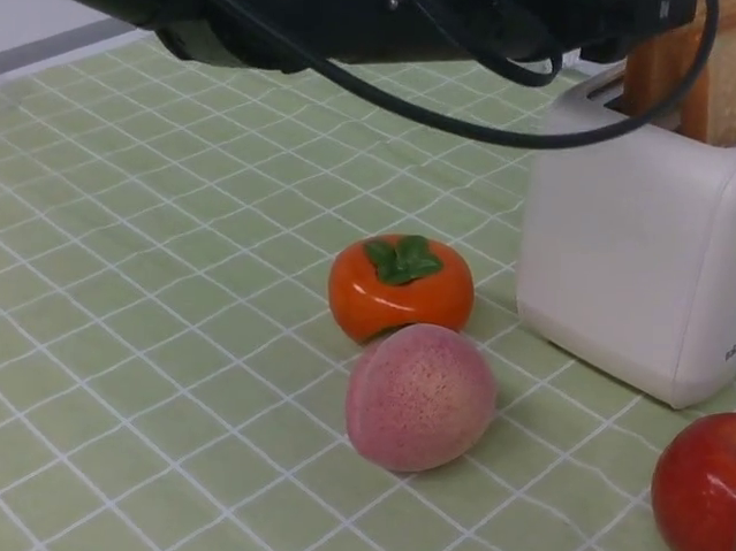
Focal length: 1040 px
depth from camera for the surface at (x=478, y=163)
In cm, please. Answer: 83.0
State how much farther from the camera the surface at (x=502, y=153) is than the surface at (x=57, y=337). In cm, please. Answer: 18.1
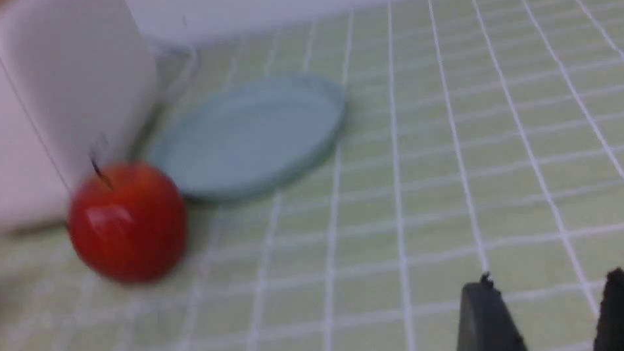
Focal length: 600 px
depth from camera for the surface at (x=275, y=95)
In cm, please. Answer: 59.1
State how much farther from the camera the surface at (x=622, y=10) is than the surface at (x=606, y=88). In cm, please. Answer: 9.8
